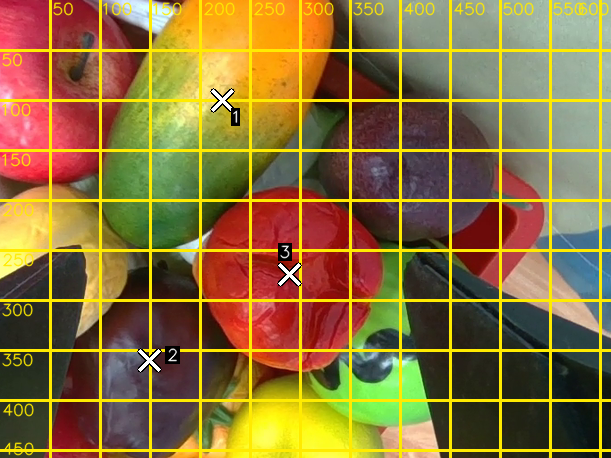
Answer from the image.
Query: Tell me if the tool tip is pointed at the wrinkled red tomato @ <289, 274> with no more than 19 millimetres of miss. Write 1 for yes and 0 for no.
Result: 0
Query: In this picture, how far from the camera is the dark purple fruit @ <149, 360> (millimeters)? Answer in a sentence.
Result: The estimated depth of the dark purple fruit @ <149, 360> from the camera is 238 millimetres.
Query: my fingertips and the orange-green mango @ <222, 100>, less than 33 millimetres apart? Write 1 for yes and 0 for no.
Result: 0
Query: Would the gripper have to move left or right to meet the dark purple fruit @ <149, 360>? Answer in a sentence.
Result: With the gripper as reference, the dark purple fruit @ <149, 360> sits to the left.
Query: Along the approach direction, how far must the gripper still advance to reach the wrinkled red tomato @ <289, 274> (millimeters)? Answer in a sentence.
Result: Ignoring sideways offset, the wrinkled red tomato @ <289, 274> is ahead of the fingertips along the approach axis by 13 millimetres.
